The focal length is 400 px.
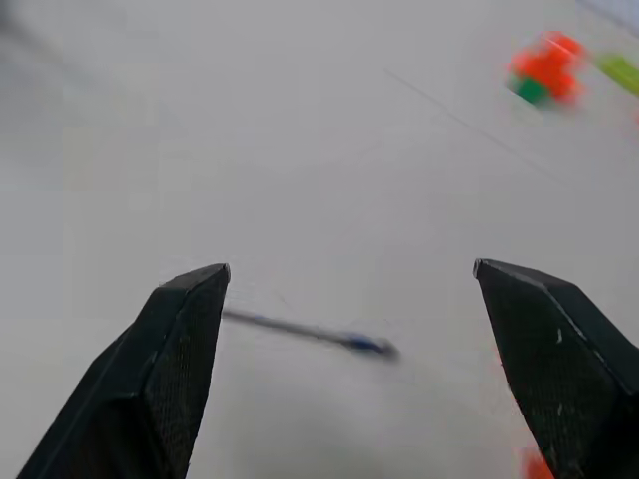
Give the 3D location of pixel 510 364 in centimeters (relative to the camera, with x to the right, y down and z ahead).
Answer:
(4.2, 2.7, 8.6)

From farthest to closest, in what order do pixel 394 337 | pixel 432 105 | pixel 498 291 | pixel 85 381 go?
pixel 432 105 → pixel 394 337 → pixel 498 291 → pixel 85 381

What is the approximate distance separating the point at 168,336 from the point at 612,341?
72 mm

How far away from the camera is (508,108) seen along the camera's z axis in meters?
0.370

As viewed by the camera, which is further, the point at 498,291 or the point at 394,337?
the point at 394,337

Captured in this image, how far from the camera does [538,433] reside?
7.5cm

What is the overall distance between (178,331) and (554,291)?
0.069 meters

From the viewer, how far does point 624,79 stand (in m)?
0.463

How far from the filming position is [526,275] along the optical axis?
8.2 centimetres

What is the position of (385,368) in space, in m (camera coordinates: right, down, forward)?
(0.031, 0.060, 0.183)

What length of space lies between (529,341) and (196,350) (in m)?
0.066

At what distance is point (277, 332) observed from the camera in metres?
0.185

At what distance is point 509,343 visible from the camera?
3.40 inches

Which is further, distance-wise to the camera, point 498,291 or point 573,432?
point 498,291

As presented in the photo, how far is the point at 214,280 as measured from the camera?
0.293ft

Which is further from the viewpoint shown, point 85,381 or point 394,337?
point 394,337

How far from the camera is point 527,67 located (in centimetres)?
36.2

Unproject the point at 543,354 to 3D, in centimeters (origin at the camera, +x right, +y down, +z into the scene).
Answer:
(4.2, 2.2, 7.3)

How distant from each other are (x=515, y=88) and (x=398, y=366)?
0.328m

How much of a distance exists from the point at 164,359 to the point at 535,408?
0.070m

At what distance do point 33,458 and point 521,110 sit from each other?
1.394 ft

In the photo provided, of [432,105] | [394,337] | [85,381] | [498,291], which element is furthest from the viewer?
[432,105]

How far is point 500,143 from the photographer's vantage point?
0.337 meters
